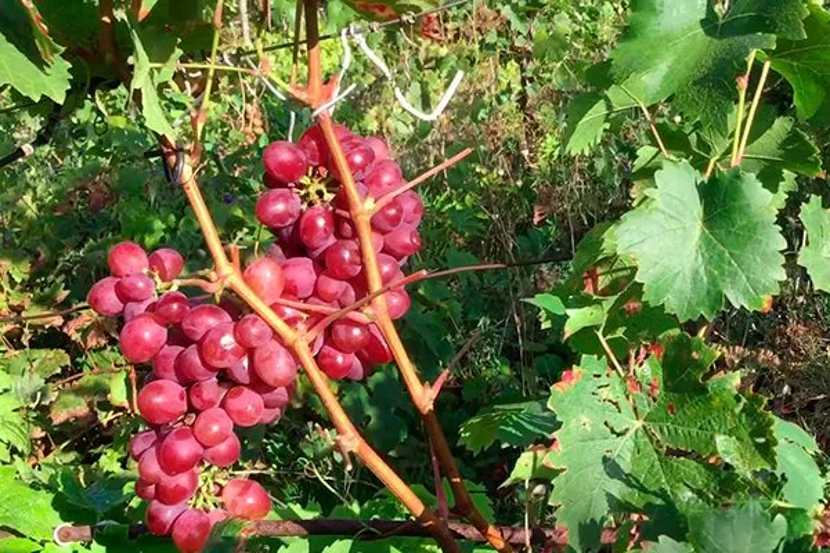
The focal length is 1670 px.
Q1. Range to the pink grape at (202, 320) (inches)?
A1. ~34.7 in

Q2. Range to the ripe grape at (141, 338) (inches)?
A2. ~35.5 in

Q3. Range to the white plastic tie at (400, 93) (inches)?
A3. ~36.1 in

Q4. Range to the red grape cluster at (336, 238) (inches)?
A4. ~35.6 in

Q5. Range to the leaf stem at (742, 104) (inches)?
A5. ~38.0 in

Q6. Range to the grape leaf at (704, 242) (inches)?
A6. ~36.5 in

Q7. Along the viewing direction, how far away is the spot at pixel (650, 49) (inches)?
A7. ~37.8 in

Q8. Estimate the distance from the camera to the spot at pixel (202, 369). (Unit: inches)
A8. ~35.2 in

